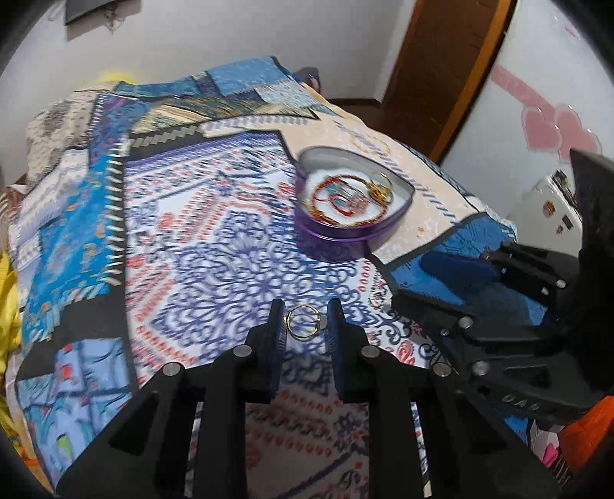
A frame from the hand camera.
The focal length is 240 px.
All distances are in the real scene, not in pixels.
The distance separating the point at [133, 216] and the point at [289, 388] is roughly 172 mm.
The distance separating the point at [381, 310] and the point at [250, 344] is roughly 92 mm.
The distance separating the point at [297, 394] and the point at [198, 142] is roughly 228 mm.
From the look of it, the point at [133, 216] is 153 mm from the camera.
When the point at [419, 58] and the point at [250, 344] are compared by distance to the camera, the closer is the point at [250, 344].
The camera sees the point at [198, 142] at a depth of 201 mm.
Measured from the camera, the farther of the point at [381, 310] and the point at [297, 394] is the point at [381, 310].
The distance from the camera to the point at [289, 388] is 103 mm.
